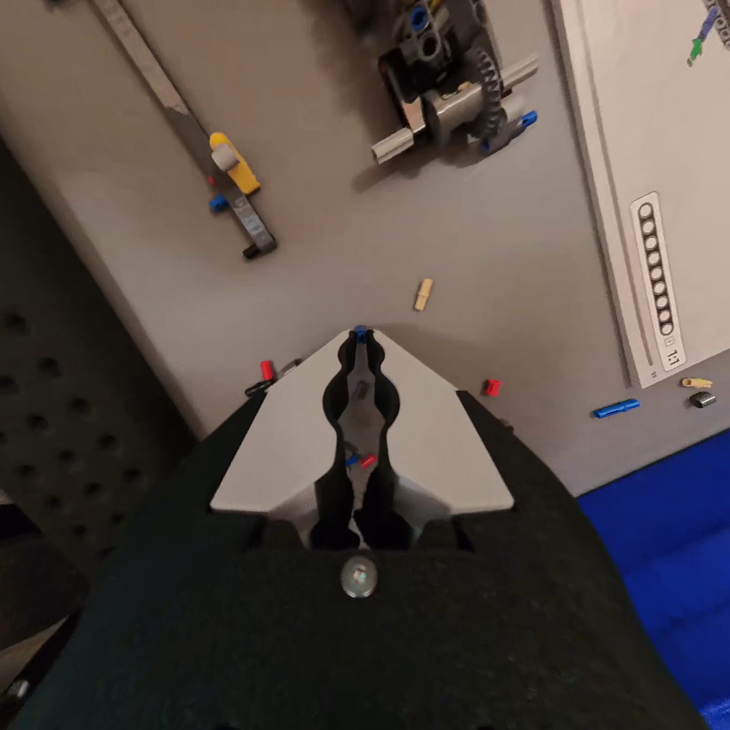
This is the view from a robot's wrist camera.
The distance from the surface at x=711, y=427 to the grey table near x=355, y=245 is 24.4 centimetres.
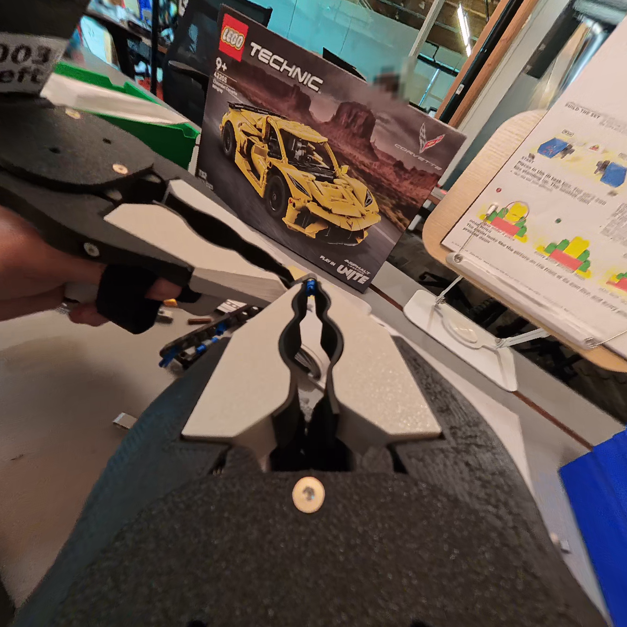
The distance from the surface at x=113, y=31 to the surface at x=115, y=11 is 205.6 centimetres.
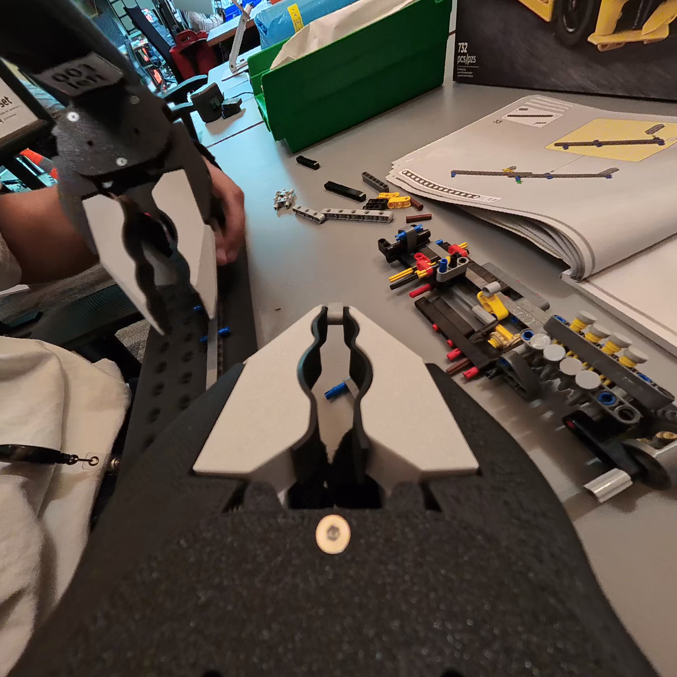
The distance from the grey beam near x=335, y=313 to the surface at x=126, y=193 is 18.8 centimetres.
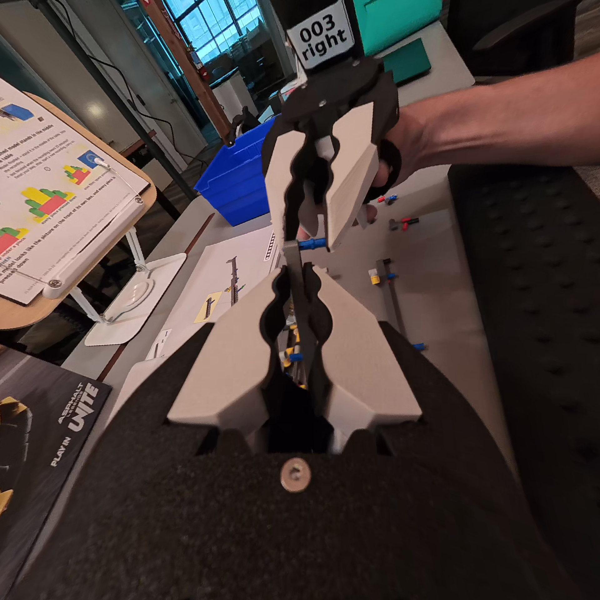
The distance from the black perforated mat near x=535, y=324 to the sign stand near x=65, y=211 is 56.9 centimetres.
